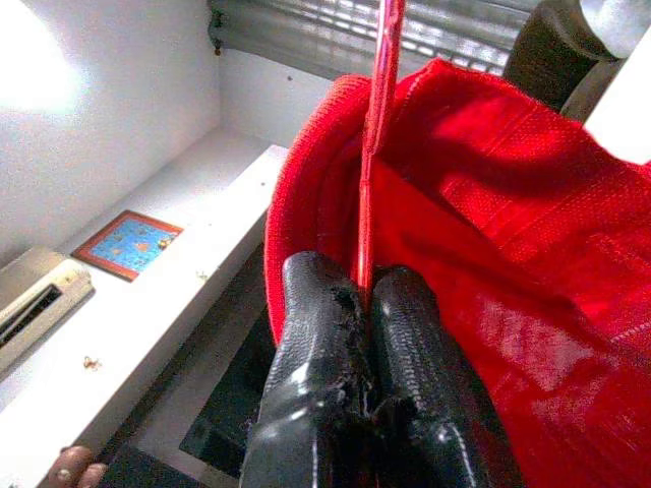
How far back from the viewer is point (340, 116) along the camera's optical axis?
0.363 ft

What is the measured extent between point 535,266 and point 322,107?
89 mm

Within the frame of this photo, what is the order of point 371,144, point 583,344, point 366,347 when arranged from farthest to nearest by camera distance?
point 583,344 > point 371,144 > point 366,347

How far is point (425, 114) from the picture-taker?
0.124m

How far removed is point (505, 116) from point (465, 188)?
0.99 inches

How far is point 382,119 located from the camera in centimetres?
9.6

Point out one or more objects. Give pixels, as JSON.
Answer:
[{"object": "thin hanger bar", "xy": [374, 133]}]

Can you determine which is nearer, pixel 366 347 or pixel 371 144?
pixel 366 347

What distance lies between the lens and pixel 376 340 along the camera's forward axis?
6.9 centimetres

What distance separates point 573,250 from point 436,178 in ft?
0.175

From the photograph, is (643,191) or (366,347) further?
(643,191)

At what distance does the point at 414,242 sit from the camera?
128 mm

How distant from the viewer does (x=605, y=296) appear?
5.48 inches

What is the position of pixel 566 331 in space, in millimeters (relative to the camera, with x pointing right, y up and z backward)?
(83, -32, -141)

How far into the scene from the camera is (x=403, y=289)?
0.247 feet

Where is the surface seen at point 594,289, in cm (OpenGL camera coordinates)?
(9.2, -1.8, -14.0)

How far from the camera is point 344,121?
111 millimetres

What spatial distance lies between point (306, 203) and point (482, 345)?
0.072 m
